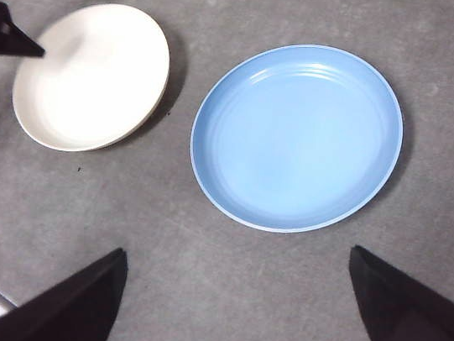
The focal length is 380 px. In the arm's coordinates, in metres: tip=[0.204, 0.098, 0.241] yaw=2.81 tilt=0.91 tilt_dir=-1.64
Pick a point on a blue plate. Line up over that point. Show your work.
Blue plate: pixel (297, 135)
Going straight down, the gripper lands at: (320, 329)
Error right in the image: about -0.004 m
Error up in the image: about 0.178 m
Image right, in the arm's axes = (cos(yaw), sin(yaw)) = (cos(2.81), sin(2.81)) = (-0.946, 0.326)
Image up, in the arm's axes = (-sin(yaw), cos(yaw)) = (-0.326, -0.946)
Move = error right * image right + error up * image up = -0.004 * (-0.946, 0.326) + 0.178 * (-0.326, -0.946) = (-0.054, -0.170) m
New position = tip + move = (0.204, 0.098) + (-0.054, -0.170) = (0.150, -0.072) m
Distance to move = sqrt((-0.054)^2 + (-0.170)^2) = 0.178 m
Lined up before the move (within 0.02 m)? 0.178 >= 0.02, so no
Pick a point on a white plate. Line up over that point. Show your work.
White plate: pixel (93, 77)
Going straight down, the gripper lands at: (320, 329)
Error right in the image: about -0.256 m
Error up in the image: about 0.302 m
Image right, in the arm's axes = (cos(yaw), sin(yaw)) = (cos(2.81), sin(2.81)) = (-0.946, 0.326)
Image up, in the arm's axes = (-sin(yaw), cos(yaw)) = (-0.326, -0.946)
Move = error right * image right + error up * image up = -0.256 * (-0.946, 0.326) + 0.302 * (-0.326, -0.946) = (0.144, -0.369) m
New position = tip + move = (0.204, 0.098) + (0.144, -0.369) = (0.348, -0.271) m
Distance to move = sqrt(0.144^2 + (-0.369)^2) = 0.396 m
Lined up before the move (within 0.02 m)? 0.396 >= 0.02, so no
